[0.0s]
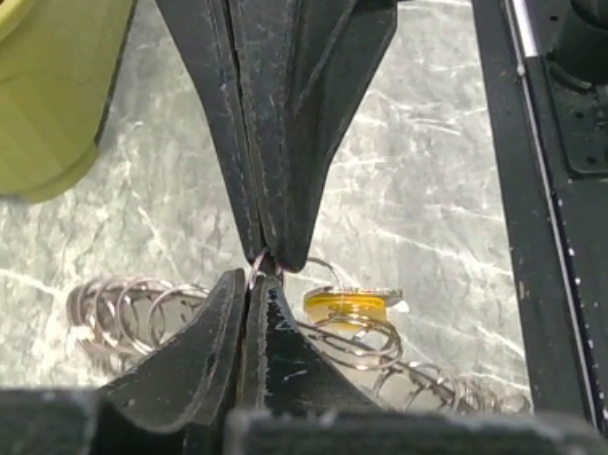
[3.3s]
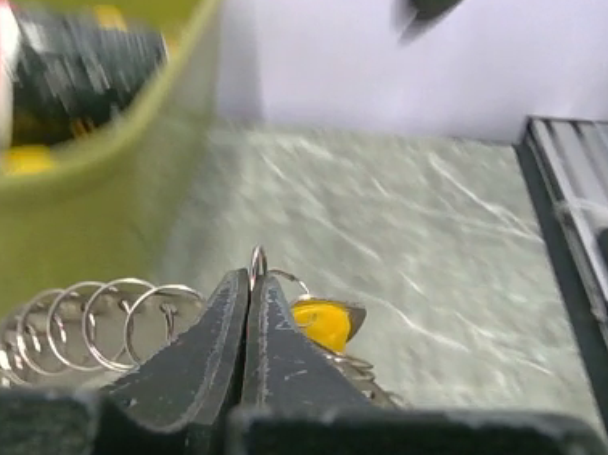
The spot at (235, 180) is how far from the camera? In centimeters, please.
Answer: 57.1 cm.
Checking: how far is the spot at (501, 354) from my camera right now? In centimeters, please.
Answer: 43.7 cm.
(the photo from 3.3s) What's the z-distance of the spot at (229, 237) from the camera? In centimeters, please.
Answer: 51.1 cm.
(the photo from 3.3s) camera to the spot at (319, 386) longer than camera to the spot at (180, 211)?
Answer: No.
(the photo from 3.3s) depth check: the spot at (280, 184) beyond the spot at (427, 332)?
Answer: Yes.
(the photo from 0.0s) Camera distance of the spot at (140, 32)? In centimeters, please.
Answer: 57.4 cm.
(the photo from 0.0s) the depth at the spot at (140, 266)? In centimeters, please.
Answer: 44.8 cm.
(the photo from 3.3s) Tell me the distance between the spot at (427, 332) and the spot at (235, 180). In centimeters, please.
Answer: 22.5 cm.
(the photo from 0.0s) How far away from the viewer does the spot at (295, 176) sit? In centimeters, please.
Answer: 14.3 cm.
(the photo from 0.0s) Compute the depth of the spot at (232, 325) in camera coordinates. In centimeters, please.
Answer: 10.8 cm.
